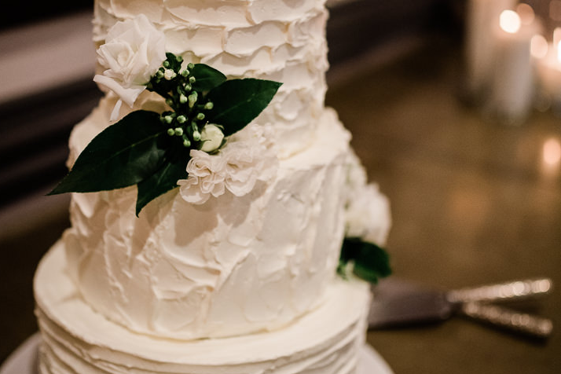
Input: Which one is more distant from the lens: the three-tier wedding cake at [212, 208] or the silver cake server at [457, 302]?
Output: Farther: the silver cake server
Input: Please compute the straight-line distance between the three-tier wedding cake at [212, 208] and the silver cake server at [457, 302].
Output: Roughly 38.3 cm in a straight line.
